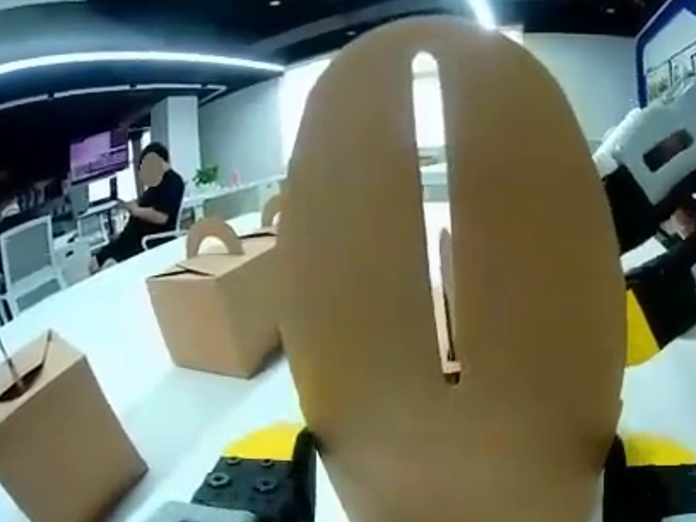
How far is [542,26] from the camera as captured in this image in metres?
3.304

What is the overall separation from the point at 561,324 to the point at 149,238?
243.9 cm

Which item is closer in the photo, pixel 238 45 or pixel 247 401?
pixel 247 401

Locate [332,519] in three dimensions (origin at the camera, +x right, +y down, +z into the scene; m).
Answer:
(-0.016, 0.119, 0.139)

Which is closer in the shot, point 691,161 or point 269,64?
point 691,161

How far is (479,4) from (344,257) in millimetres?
4012

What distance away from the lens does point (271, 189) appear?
166.63 inches

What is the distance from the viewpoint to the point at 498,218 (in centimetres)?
6.7

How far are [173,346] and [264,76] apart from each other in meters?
5.788

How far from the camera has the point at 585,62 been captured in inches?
125.79

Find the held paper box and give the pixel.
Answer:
(452,284)

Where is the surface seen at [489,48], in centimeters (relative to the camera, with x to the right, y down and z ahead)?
(2.6, -4.5, 6.1)

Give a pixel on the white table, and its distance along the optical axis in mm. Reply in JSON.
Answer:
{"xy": [202, 401], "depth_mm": 247}

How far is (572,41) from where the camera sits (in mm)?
3208

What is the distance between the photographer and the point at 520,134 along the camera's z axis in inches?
2.45

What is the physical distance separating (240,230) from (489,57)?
93.8cm

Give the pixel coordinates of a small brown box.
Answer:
(48,428)

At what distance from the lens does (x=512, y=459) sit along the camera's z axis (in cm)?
8.5

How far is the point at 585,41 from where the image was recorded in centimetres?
310.8

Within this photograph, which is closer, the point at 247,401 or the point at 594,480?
the point at 594,480

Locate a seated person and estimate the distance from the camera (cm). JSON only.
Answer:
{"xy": [146, 197], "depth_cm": 219.9}
